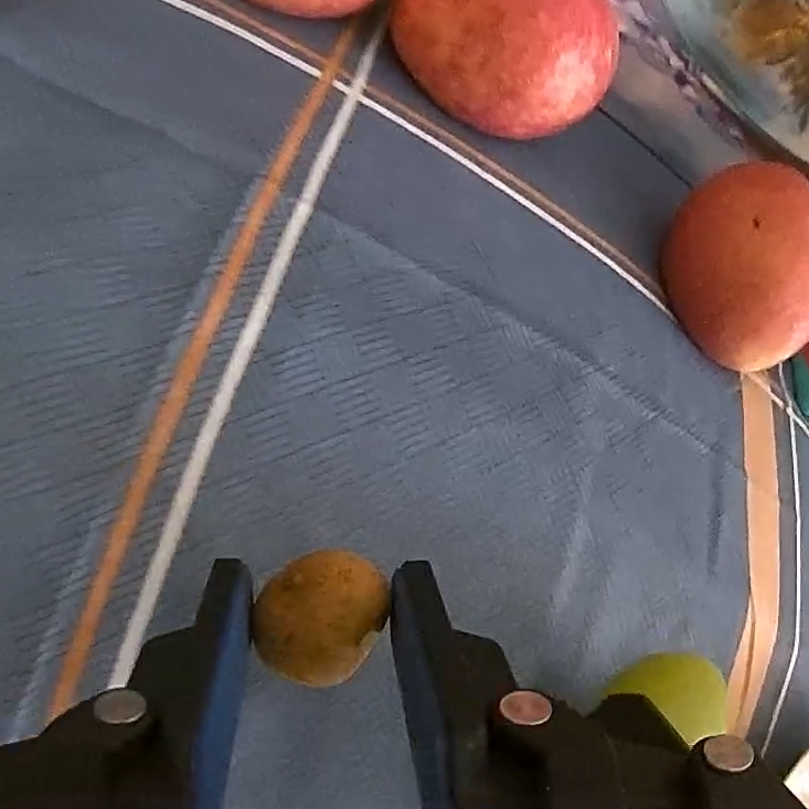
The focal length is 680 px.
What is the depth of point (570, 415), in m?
0.184
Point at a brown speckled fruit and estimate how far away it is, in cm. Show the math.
Location: (319, 617)
Edge pixels: (263, 588), (375, 644)
Apparent size = sqrt((375 - 263)^2 + (644 - 588)^2) = 125 px
Actual size ≈ 2.2 cm
Depth = focal length * actual size / apparent size = 680 * 2.2 / 125 = 12.0 cm
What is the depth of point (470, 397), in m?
0.171
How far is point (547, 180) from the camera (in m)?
0.214
